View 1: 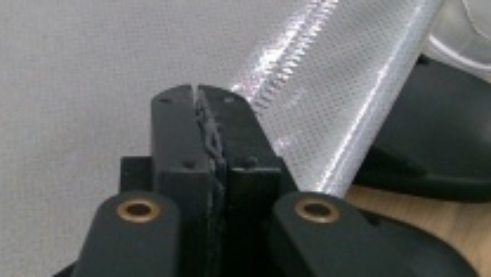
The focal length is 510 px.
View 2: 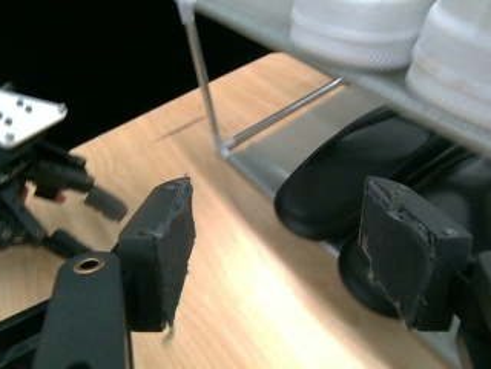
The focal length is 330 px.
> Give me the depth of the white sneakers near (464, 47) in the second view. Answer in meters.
About 0.129 m.
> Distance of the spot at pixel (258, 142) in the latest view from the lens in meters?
About 0.444 m.
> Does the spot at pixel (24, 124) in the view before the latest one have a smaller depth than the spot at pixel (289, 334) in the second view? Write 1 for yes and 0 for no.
1
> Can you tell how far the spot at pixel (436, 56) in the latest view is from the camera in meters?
About 0.143 m.
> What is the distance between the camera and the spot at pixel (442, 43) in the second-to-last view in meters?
About 0.346 m.
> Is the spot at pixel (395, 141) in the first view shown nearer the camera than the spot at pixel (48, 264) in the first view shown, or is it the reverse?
The spot at pixel (48, 264) in the first view shown.
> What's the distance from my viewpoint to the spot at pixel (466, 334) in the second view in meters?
About 0.065 m.
